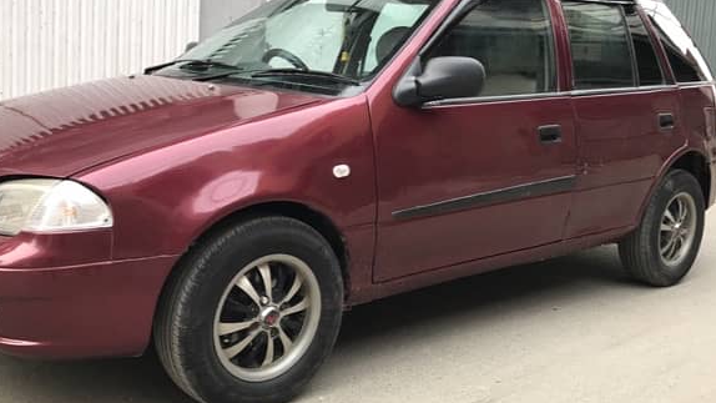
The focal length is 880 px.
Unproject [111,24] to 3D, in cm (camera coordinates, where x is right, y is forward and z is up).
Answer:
(-219, 785, 158)

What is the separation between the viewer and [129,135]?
10.8ft

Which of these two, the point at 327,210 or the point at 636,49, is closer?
the point at 327,210

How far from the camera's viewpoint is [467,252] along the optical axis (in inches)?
164

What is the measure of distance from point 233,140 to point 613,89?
8.12 ft

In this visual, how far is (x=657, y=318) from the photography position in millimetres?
4990

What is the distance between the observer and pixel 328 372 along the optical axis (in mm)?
3990

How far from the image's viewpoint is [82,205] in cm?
299

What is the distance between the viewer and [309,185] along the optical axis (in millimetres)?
3464

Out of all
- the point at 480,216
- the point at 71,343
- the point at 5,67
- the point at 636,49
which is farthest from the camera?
the point at 5,67

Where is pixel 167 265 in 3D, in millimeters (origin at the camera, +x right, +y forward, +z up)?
(-671, 3130, -224)

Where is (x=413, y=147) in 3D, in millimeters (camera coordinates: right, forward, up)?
(241, 3820, 233)

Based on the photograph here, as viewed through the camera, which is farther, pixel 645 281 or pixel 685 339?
pixel 645 281

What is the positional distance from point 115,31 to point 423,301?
4342 mm

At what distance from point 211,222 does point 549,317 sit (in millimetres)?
2418

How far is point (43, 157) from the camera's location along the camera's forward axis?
124 inches

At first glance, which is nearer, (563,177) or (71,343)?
(71,343)

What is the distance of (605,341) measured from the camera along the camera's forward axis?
15.0ft

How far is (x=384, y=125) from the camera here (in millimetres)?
3726

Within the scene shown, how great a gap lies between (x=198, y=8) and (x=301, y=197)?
18.0 feet

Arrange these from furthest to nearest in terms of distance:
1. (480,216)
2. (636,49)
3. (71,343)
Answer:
(636,49) → (480,216) → (71,343)

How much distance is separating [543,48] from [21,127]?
100 inches

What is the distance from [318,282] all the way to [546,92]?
1700 millimetres
